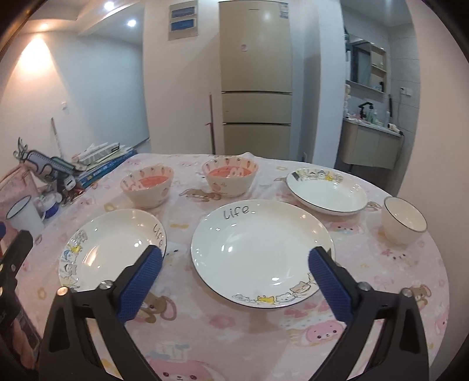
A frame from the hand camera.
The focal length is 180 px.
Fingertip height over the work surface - 112 millimetres
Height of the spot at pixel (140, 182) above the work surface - 29 millimetres
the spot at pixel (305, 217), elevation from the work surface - 29 millimetres
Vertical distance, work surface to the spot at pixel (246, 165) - 43 millimetres
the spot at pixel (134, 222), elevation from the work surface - 15 millimetres
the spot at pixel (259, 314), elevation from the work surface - 0 millimetres
